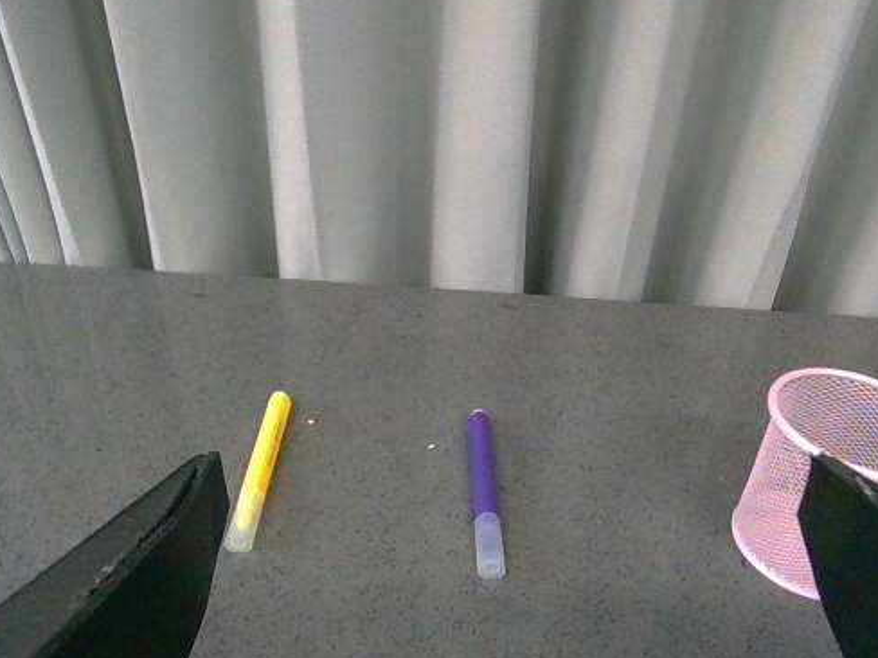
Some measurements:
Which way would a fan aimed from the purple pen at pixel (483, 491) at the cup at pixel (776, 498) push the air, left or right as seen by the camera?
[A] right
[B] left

A

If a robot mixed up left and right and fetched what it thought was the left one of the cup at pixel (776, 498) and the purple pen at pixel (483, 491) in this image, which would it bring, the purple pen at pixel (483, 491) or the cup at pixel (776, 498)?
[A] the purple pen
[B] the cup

B

